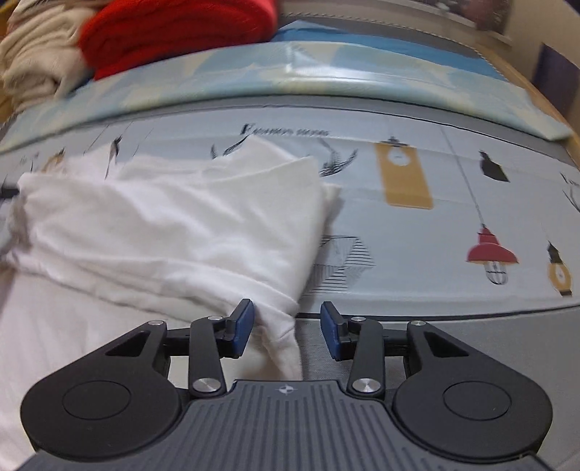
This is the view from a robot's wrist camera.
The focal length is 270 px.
Depth to point x=448, y=50, please. I need it in centimeters. Round it.
64

What's the distance to point x=391, y=362 from the camera position? I need it in centimeters. Round it.
17

Tell me how far into the scene point x=454, y=347 sits, measured from the camera. I need it in centimeters. Round it.
7

Estimate the camera's range to point x=255, y=166. I need it in centimeters. Round it.
30

What depth would a depth sensor at the camera report for point x=197, y=116? I need it in centimeters. Round it.
39

Which one's further back, point x=507, y=202 or point x=140, y=41?
point x=140, y=41

